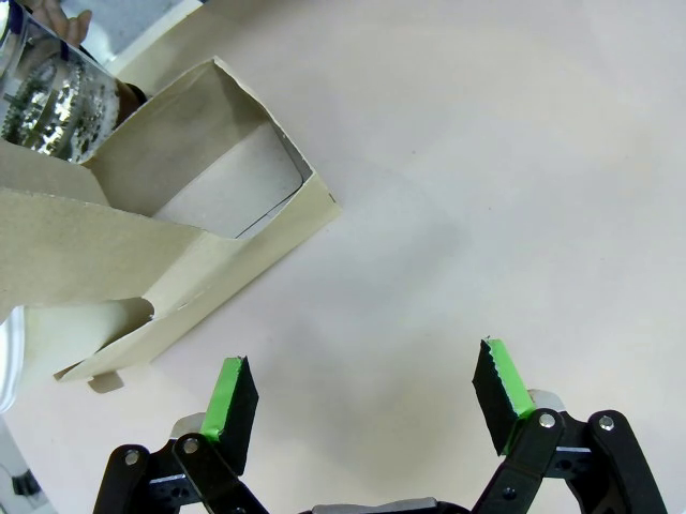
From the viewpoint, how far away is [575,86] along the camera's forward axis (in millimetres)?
224

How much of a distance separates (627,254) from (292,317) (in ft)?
0.753

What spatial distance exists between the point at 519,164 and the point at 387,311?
127 millimetres

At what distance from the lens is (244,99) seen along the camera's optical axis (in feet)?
0.689

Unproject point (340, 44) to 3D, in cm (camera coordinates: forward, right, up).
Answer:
(24.7, -0.2, 15.5)

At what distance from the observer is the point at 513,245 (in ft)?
0.741

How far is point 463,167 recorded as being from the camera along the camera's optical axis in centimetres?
23.2

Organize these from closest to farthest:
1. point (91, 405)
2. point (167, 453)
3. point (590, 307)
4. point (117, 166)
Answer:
point (167, 453) < point (117, 166) < point (590, 307) < point (91, 405)

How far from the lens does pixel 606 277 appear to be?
216mm

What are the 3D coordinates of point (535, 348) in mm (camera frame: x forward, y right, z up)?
(220, 121, -54)

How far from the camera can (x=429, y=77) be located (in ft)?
0.781

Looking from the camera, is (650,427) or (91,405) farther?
(91,405)

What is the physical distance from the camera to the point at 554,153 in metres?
0.225

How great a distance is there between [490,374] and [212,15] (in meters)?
0.320

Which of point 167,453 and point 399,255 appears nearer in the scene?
point 167,453

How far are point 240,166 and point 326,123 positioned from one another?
64 millimetres

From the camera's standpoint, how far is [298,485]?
0.769 feet
